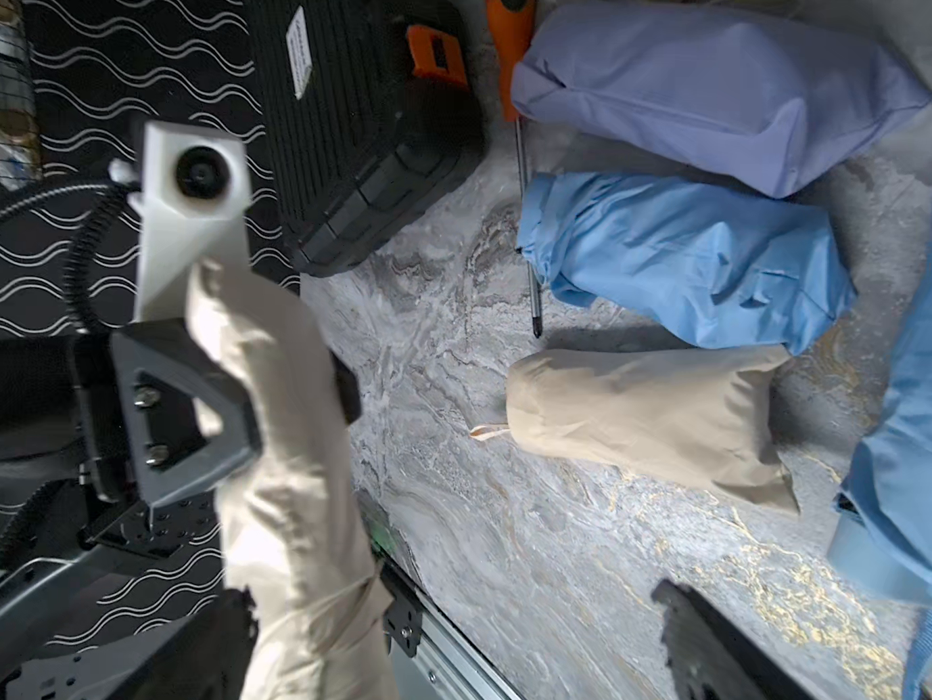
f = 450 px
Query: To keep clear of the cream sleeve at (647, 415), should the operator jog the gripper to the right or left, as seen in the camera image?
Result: left
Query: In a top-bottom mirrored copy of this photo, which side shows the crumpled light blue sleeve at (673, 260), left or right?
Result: right
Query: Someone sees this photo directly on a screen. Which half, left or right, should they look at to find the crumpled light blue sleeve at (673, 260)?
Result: right
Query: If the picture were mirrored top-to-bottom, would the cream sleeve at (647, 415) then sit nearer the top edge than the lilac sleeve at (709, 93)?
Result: yes
